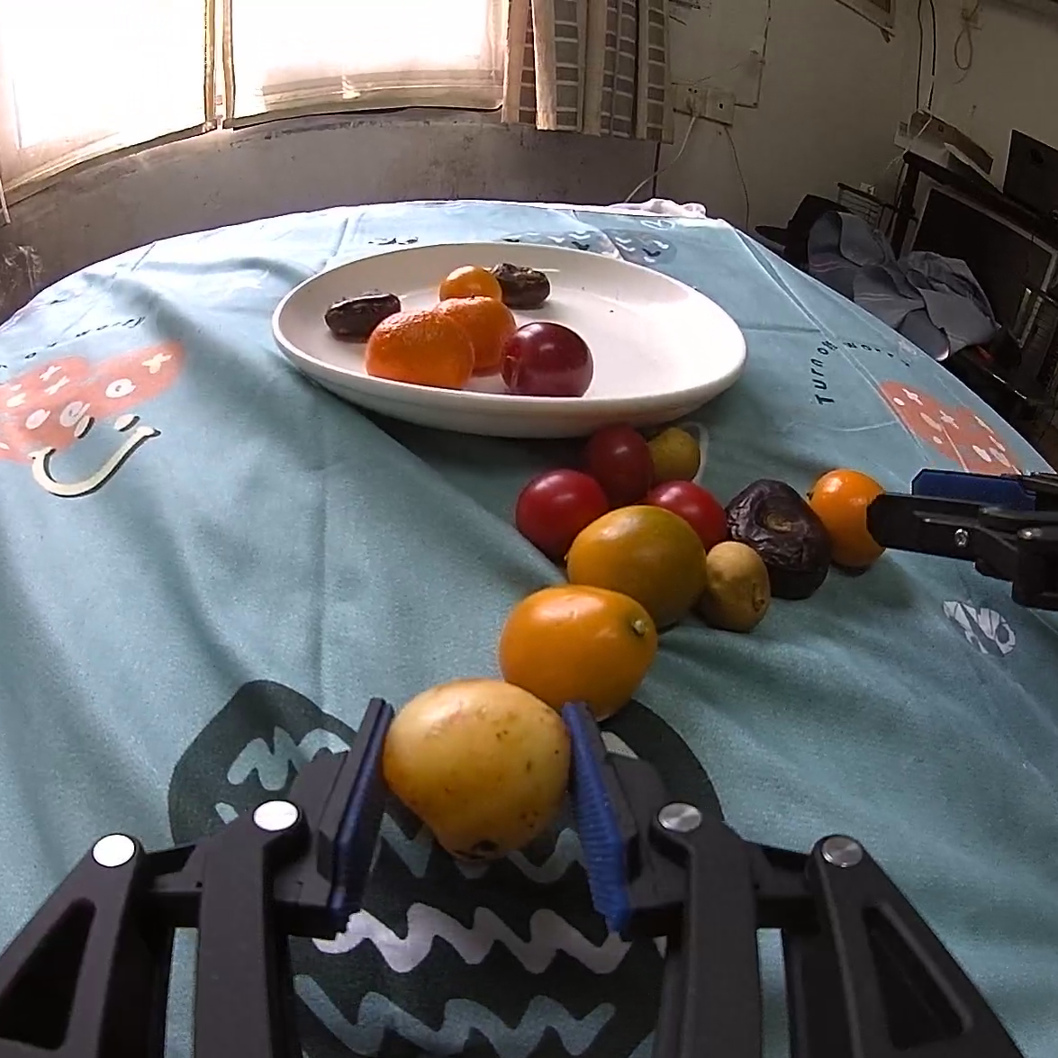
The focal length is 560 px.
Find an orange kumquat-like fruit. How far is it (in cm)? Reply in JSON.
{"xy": [577, 647], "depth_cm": 12.9}
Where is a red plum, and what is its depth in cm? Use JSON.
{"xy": [548, 359], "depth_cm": 21.9}
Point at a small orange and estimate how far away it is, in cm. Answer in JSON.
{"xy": [843, 513], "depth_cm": 17.9}
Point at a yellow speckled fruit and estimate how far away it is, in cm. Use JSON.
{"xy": [475, 766], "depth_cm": 9.6}
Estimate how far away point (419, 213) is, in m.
0.521
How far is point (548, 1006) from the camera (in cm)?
9.6
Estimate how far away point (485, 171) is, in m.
0.919
